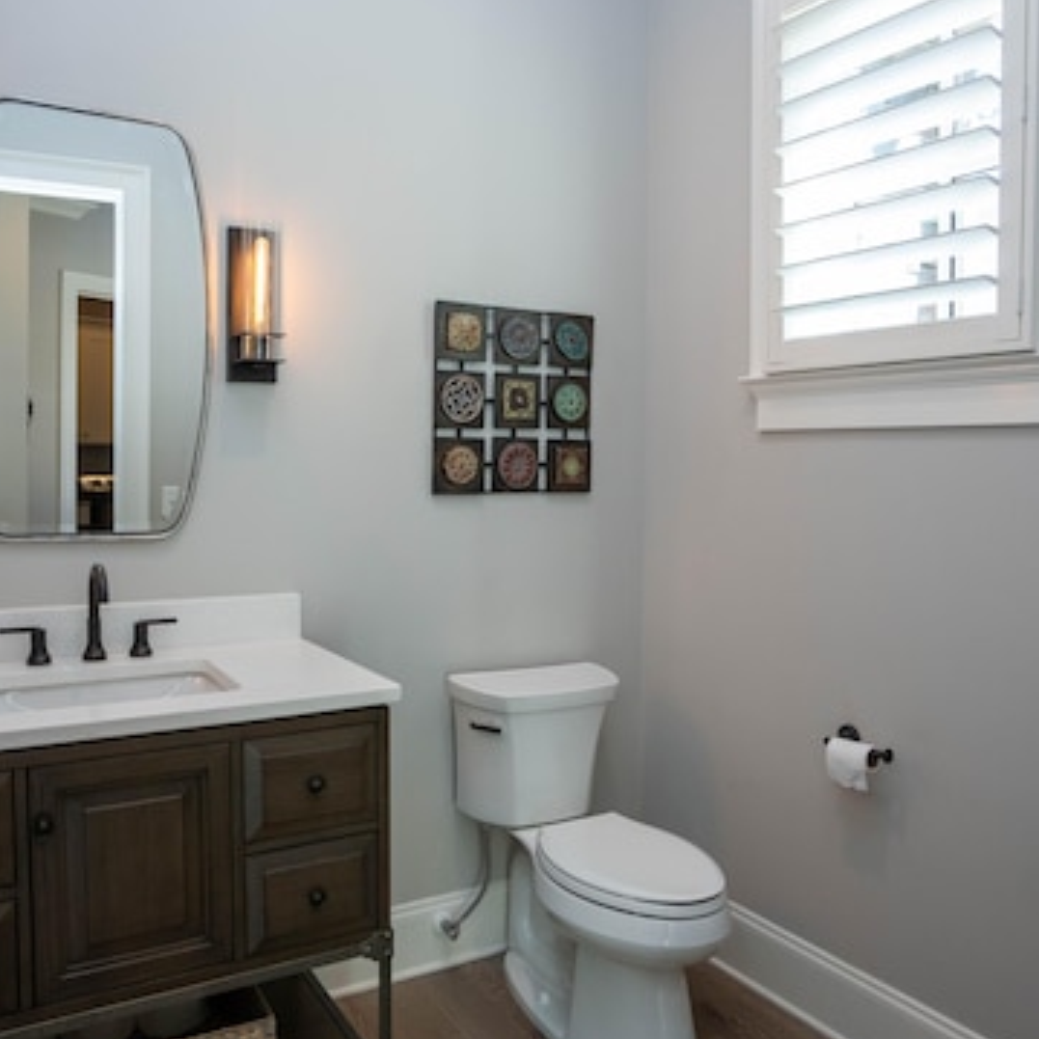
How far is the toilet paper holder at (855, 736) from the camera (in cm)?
208.0
